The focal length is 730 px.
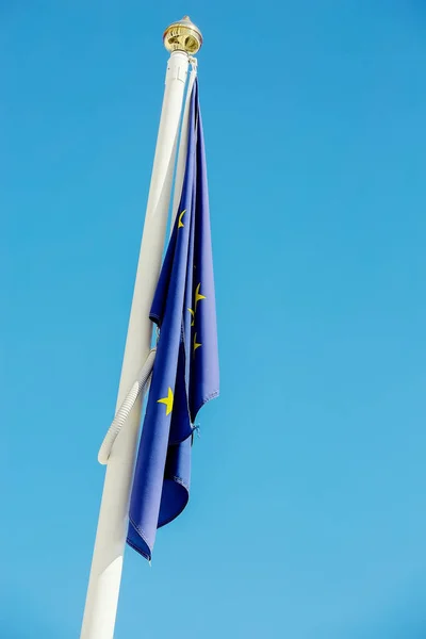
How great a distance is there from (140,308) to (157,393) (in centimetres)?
57

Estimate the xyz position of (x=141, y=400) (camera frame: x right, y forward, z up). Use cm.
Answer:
(-40, 405, -46)

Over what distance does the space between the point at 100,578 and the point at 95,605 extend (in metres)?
0.13

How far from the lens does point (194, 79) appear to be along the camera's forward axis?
16.6 feet

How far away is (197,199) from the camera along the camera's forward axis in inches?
191

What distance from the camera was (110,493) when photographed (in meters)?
3.85

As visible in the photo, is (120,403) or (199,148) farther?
(199,148)

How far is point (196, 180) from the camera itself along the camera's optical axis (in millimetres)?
4906

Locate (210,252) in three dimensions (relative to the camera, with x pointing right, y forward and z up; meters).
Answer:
(-0.02, 4.75, 0.44)

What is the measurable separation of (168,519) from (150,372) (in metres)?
0.85

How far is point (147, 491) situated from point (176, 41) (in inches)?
119

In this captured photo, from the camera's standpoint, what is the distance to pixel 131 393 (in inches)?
156

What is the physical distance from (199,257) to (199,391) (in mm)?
913

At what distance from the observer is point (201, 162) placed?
16.1ft

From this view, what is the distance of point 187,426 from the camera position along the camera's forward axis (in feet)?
13.2

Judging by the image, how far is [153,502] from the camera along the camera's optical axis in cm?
372

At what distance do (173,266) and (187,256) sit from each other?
0.21 metres

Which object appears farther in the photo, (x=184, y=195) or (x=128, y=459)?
(x=184, y=195)

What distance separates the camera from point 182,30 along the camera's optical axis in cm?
491

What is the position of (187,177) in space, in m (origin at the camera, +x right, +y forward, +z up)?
(-0.16, 4.74, 0.93)

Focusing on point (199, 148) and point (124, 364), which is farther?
point (199, 148)
